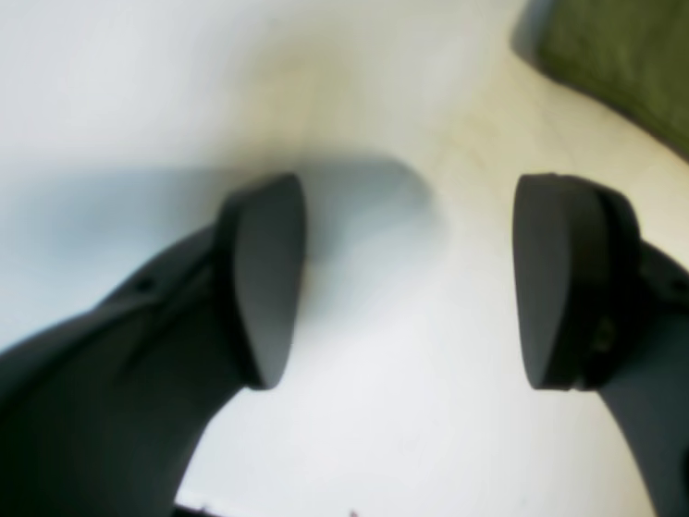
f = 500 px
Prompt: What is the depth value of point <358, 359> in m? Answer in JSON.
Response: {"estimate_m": 0.128}

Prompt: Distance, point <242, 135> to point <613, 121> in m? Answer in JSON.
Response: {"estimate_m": 0.103}

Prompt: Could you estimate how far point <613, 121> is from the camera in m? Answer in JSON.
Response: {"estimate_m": 0.135}

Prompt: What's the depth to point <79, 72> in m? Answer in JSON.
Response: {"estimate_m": 0.115}

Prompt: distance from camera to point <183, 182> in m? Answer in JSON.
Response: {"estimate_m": 0.120}

